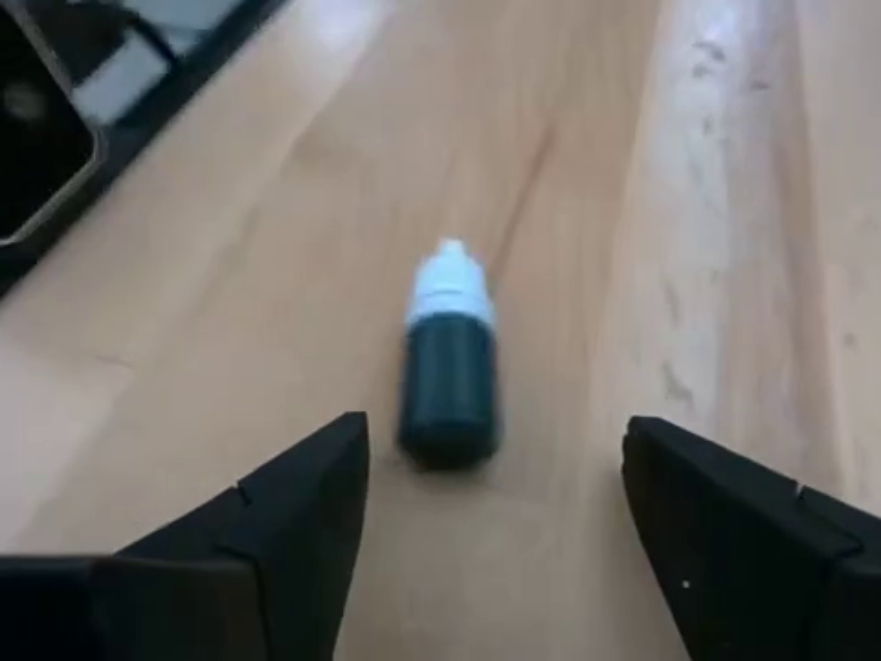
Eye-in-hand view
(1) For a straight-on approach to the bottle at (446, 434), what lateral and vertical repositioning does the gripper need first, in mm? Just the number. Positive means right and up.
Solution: (-9, 5)
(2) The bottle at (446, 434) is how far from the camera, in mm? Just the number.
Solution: 100
